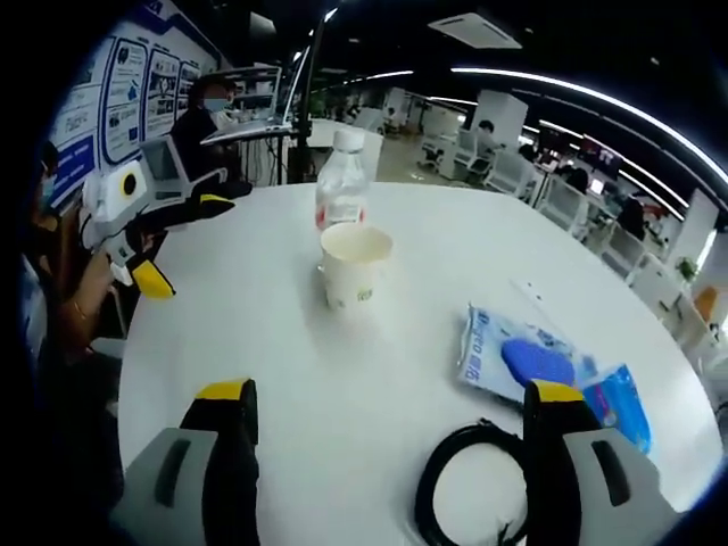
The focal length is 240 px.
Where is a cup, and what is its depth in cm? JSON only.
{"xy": [357, 249], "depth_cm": 26.6}
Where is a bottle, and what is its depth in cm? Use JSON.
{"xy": [342, 184], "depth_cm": 23.5}
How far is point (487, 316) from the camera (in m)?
0.27
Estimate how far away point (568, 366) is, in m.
0.23
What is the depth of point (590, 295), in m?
0.42
